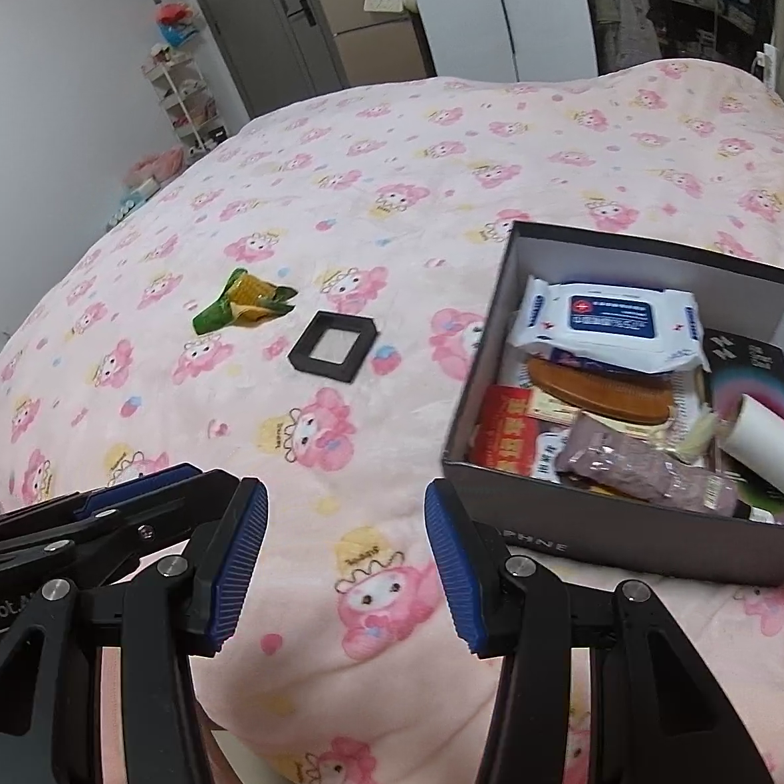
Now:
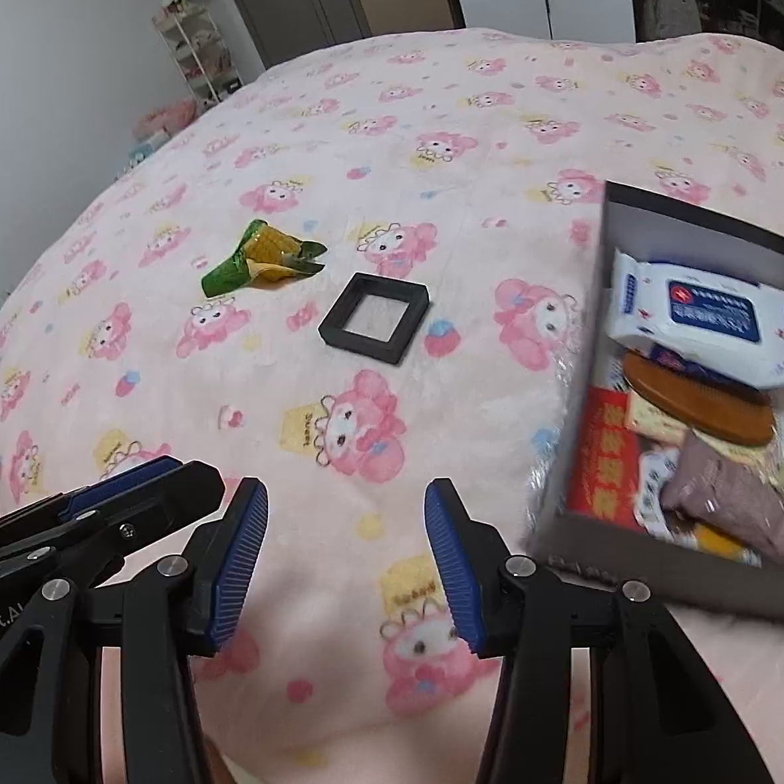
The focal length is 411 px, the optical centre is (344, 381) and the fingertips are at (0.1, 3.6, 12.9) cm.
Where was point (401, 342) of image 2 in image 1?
[353, 364]
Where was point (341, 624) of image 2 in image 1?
[304, 585]
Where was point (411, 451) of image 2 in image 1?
[359, 446]
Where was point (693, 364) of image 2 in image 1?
[588, 360]
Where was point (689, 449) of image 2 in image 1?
[579, 427]
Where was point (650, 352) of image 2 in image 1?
[550, 354]
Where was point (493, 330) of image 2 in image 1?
[427, 351]
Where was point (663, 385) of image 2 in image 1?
[562, 380]
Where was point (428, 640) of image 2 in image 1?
[374, 593]
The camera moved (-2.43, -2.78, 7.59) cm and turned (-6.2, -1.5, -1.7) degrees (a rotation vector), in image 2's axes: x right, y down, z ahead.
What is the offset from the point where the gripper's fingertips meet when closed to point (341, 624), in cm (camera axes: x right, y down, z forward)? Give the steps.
Match in image 1: (304, 585)
Lens distortion: too large to triangulate
Depth by eye ~ 21.7 cm
Right of the camera ~ -0.2 cm
Down from the camera ~ 14.7 cm
Offset = (right, down, depth) - fingertips = (-0.2, 14.7, 21.7) - (0.1, 3.6, 12.9) = (-0.3, 11.1, 8.8) cm
Between the fingers? no
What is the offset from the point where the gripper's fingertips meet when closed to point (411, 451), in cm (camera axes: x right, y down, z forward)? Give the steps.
Match in image 1: (359, 446)
Lens distortion: small
Corrected for the turn = (359, 446) rotated by (6.2, 1.5, 1.7) degrees = (368, 402)
Parallax in y = 402 - 451 = -49 px
Pixels from centre = 402 - 381 = 21 px
Depth = (focal length * move down - pixels from centre * move ahead) / parallax = (411 * (-2.78) - 21 * 7.59) / (-49) = (-1142.58 - 159.39) / (-49) = -1301.97 / (-49) = 26.6 cm
Right of the camera = (x - centre x) * depth / focal length = (411 - 344) * 26.6 / 411 = 4.3 cm
Down from the camera = (y - centre y) * depth / focal length = (451 - 381) * 26.6 / 411 = 4.5 cm
Offset = (right, down, depth) - fingertips = (4.3, 4.5, 26.6) - (0.1, 3.6, 12.9) = (4.2, 0.9, 13.7) cm
Between the fingers? no
